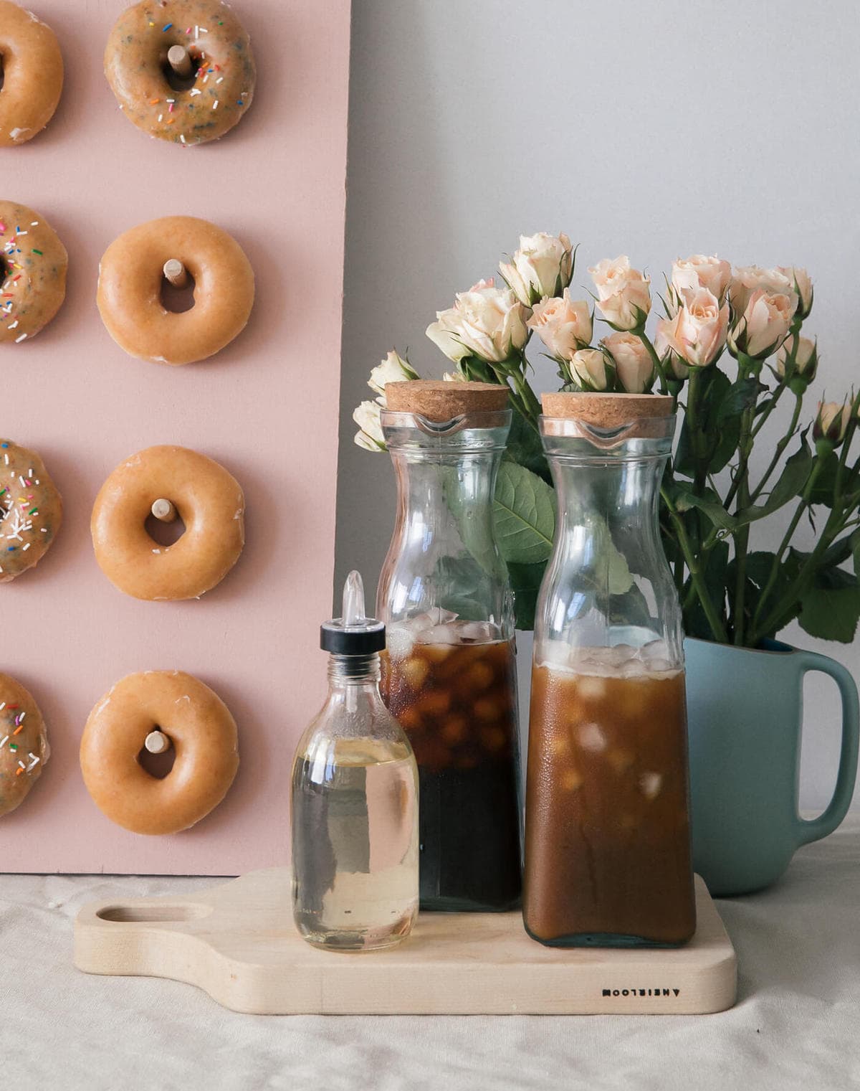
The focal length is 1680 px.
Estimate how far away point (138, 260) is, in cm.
99.0
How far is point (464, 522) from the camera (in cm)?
87.6
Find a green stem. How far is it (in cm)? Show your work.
Position in the image: (782, 551)
Opposite edges: (753, 634), (818, 460)
Span in the image = sqrt((818 - 753)**2 + (634 - 460)**2) = 186 px
Real span ~ 10.7 cm
Depth = focal length * real span / span in the image = 1680 * 10.7 / 186 = 96.6 cm
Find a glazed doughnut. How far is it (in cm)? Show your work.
Position in the image: (182, 732)
Opposite edges: (127, 828), (190, 676)
Span in the image = sqrt((190 - 127)**2 + (828 - 676)**2) = 165 px
Real span ~ 9.9 cm
Depth = focal length * real span / span in the image = 1680 * 9.9 / 165 = 100.8 cm
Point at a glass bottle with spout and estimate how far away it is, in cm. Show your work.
Position in the image: (606, 690)
Opposite edges: (606, 397), (610, 942)
Span in the image = sqrt((610 - 606)**2 + (942 - 397)**2) = 545 px
Real span ~ 26.9 cm
Depth = focal length * real span / span in the image = 1680 * 26.9 / 545 = 82.9 cm
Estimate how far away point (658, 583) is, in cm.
83.3
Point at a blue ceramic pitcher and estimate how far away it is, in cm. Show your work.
Position in the image: (757, 759)
Opposite edges: (746, 892), (767, 642)
Span in the image = sqrt((767 - 746)**2 + (892 - 642)**2) = 251 px
Real span ~ 14.2 cm
Depth = focal length * real span / span in the image = 1680 * 14.2 / 251 = 95.0 cm
